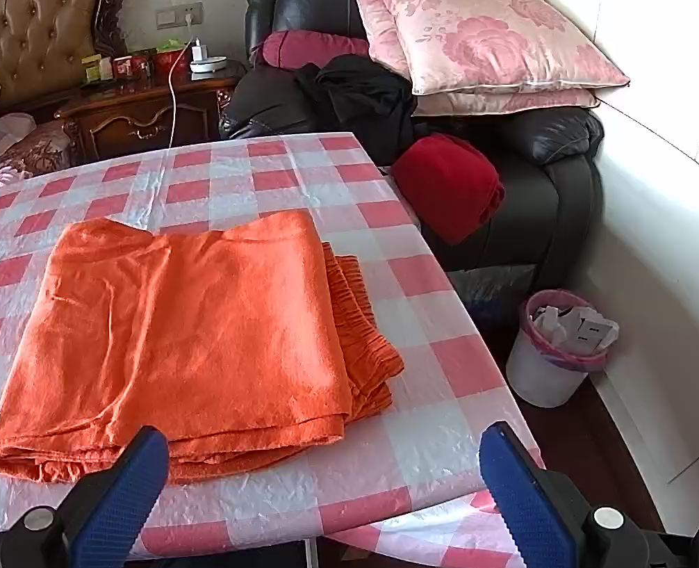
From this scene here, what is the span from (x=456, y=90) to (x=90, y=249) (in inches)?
29.58

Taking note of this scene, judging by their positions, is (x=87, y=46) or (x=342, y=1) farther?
(x=87, y=46)

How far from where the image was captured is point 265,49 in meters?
1.058

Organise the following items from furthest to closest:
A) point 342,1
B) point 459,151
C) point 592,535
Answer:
point 342,1 > point 459,151 > point 592,535

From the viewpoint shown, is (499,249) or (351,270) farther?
(499,249)

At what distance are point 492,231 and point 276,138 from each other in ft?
1.631

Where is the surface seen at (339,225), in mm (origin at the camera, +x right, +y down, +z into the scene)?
(-11, -64, 464)

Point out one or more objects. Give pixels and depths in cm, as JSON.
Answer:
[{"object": "black armchair", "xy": [533, 155], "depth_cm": 92.6}, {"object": "red-and-white checked table", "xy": [429, 454], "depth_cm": 26.6}, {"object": "orange pants", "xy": [192, 336], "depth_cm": 30.1}, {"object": "small bin", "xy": [561, 343], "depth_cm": 88.7}]

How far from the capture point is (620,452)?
2.850ft

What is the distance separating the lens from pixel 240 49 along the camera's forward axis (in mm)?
1433

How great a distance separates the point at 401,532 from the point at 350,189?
1.297 ft

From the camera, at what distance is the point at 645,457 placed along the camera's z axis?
0.794 metres

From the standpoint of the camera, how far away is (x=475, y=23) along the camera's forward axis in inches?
30.66

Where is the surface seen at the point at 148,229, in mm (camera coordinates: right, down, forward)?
(-229, -66, 451)

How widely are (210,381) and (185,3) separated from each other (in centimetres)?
158.8

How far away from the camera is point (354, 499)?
240 millimetres

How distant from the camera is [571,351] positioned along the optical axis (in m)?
0.875

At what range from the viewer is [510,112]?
91.4 cm
